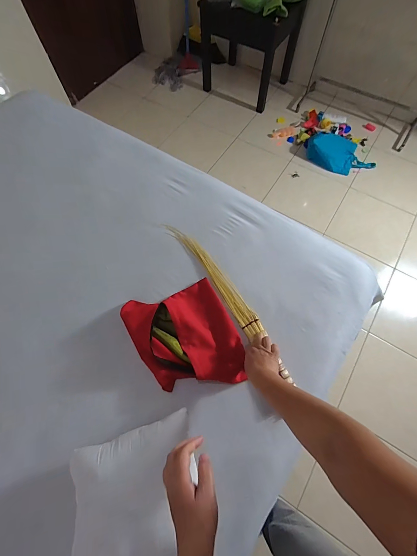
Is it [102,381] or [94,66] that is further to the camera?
[94,66]

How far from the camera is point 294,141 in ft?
5.634

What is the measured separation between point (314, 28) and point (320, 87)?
12.51 inches

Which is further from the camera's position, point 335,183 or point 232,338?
point 335,183

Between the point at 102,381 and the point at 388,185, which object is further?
the point at 388,185

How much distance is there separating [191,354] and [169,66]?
2.297 m

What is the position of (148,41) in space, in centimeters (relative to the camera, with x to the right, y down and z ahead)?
(-46.3, -180.6, 204.7)

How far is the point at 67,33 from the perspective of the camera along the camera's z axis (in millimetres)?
1650

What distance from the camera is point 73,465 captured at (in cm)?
55.0

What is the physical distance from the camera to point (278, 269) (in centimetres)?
74.1

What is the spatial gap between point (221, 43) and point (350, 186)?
1.414 metres

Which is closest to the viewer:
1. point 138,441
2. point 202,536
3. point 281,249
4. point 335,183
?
point 202,536

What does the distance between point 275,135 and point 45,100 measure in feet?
4.276

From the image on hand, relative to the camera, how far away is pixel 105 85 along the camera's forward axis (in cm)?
195.4

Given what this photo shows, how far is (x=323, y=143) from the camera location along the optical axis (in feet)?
5.373

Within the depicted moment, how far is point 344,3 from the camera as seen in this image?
4.762 feet

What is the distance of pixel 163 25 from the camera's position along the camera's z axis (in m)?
1.970

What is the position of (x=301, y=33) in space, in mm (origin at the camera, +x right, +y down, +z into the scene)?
(589, -1544, 1692)

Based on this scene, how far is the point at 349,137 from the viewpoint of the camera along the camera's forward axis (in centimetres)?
173.6

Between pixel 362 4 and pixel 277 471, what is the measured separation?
220.4 cm

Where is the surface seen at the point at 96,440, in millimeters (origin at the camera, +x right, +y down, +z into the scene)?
(-277, 401, 662)

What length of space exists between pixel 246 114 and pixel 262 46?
0.365m

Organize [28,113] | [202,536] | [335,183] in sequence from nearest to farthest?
[202,536]
[28,113]
[335,183]
